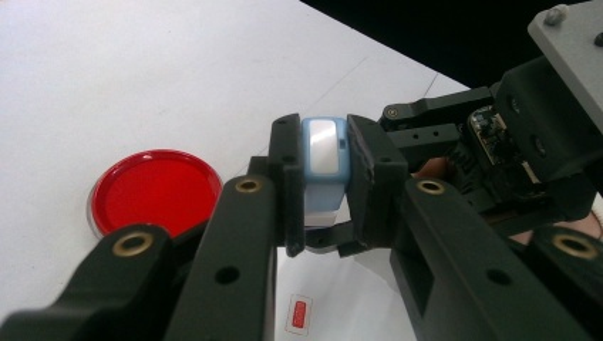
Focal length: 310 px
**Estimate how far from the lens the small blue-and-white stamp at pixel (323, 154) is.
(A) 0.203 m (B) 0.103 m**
B

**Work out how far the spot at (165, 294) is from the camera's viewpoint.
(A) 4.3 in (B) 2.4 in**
B

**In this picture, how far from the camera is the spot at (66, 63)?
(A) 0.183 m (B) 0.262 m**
B

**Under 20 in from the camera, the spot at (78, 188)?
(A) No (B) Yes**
B

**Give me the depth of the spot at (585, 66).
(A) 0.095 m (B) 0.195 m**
A

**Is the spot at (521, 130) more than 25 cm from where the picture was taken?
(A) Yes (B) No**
B

